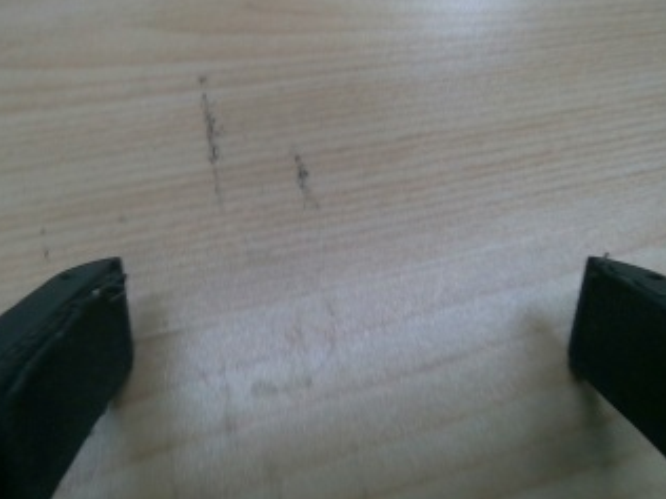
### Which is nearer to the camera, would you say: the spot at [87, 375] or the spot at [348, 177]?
the spot at [87, 375]

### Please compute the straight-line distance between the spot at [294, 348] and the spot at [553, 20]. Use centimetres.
roughly 12.4 cm

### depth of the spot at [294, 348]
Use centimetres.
roughly 9.7 cm

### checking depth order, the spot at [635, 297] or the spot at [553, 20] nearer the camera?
the spot at [635, 297]

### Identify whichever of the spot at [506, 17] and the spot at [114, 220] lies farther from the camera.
the spot at [506, 17]

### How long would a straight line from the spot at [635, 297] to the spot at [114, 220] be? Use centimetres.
roughly 10.6 cm

